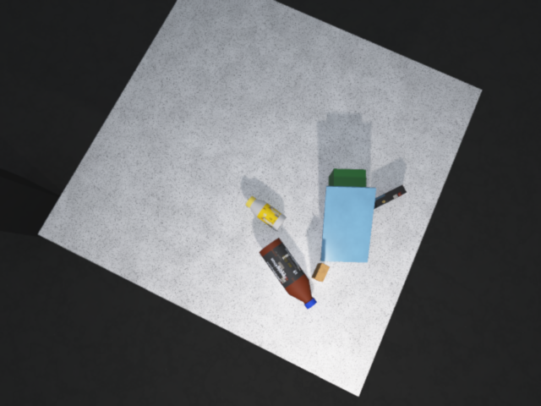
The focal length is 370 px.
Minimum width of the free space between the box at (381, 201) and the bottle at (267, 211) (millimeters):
220
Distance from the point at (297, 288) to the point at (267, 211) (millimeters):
198
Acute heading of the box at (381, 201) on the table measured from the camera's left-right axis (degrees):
26
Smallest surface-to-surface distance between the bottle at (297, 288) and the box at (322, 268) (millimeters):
9
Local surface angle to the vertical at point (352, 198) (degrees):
63
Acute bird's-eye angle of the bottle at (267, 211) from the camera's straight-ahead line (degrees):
56
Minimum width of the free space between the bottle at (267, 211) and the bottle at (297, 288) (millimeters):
18
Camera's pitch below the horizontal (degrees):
80
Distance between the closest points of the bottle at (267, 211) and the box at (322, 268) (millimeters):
130
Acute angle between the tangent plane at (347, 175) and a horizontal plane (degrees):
0
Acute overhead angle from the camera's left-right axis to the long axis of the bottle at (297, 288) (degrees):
54
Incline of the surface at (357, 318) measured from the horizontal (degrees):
0
